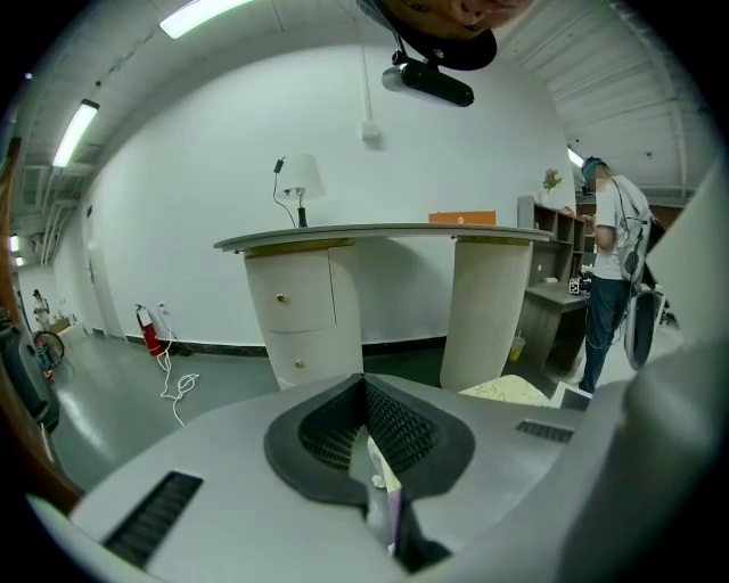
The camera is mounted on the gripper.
Please tell me the depth of the spot at pixel [294, 259] as seen from the camera.
A. 16.4 inches
B. 7.5 inches
C. 24.3 inches
D. 11.1 inches
A. 16.4 inches
Could you estimate how far the spot at pixel [422, 322] is from the camera?
A. 61.2 inches
B. 91.5 inches
C. 136.7 inches
D. 41.0 inches
D. 41.0 inches
Tell me the distance from the viewpoint to the spot at pixel [317, 437].
A. 2.5 inches
B. 5.4 inches
A. 2.5 inches
